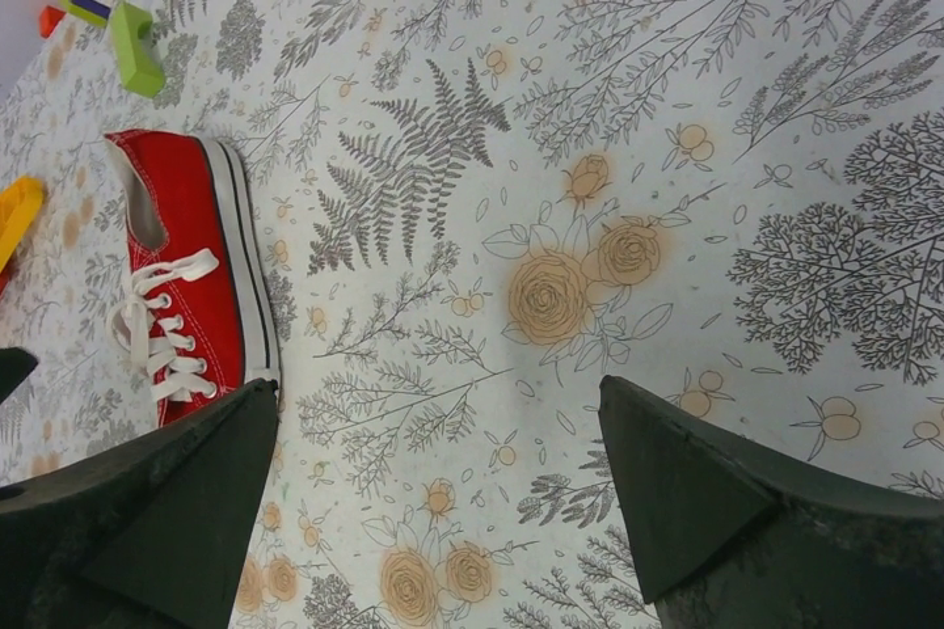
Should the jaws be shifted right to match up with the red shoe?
No.
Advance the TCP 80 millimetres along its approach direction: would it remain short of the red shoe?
Yes.
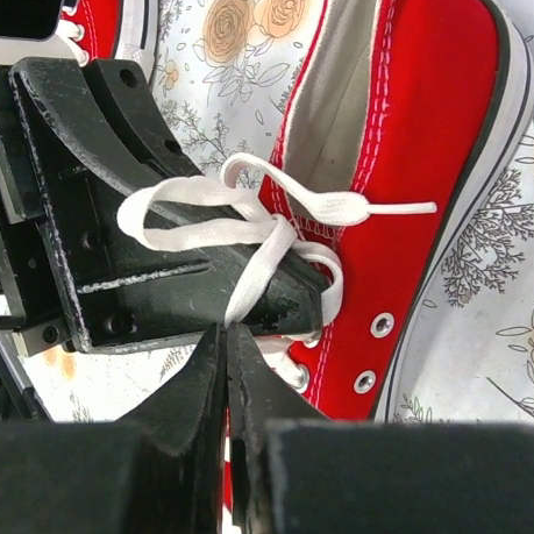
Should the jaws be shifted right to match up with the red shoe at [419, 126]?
Yes.
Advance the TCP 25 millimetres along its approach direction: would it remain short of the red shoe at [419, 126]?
Yes.
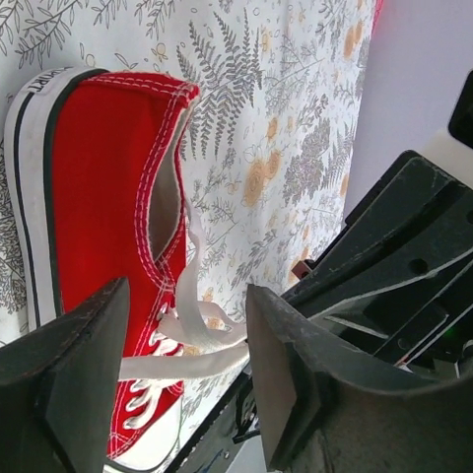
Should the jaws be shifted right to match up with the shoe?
No.
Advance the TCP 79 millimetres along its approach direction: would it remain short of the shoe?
No.
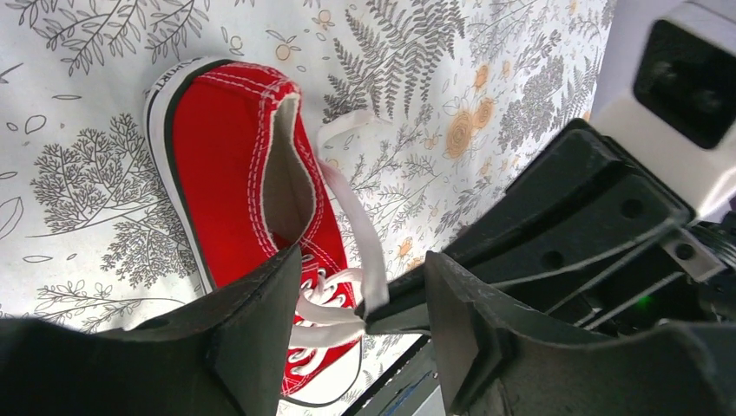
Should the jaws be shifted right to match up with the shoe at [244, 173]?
No.
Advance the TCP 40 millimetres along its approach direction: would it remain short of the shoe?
No.
